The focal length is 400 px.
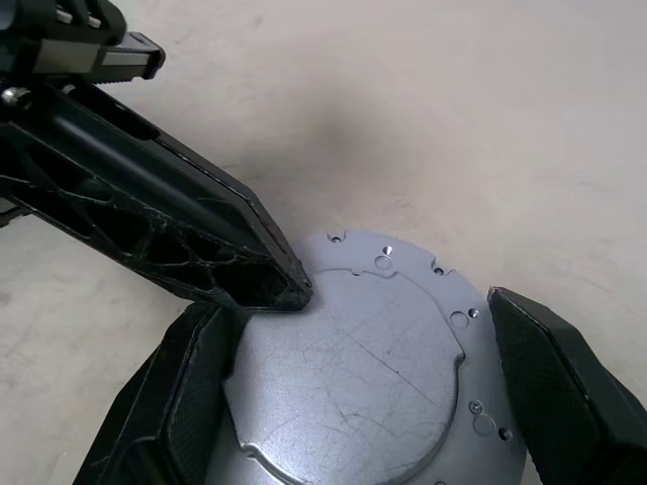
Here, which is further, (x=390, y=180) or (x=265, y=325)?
(x=390, y=180)

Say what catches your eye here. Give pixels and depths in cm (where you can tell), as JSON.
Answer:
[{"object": "bare counter", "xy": [426, 122]}, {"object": "housing", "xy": [394, 354], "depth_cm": 8.9}]

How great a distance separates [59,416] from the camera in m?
0.103

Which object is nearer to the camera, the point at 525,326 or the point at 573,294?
the point at 525,326

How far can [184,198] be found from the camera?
0.080 metres

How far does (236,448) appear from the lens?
79 millimetres

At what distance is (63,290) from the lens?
0.124m

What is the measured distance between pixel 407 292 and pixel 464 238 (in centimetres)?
5.7

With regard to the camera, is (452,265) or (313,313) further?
(452,265)

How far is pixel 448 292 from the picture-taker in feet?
0.333

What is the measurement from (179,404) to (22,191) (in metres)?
0.054

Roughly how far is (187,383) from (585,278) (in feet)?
0.432

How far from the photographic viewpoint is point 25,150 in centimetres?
7.4

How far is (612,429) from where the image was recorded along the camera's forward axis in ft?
0.193

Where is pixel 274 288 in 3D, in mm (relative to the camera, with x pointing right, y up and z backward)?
(-11, -11, -94)

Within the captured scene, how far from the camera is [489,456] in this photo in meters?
0.079

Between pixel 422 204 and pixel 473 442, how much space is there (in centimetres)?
9.3

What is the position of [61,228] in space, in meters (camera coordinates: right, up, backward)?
(-0.054, 0.002, -0.082)
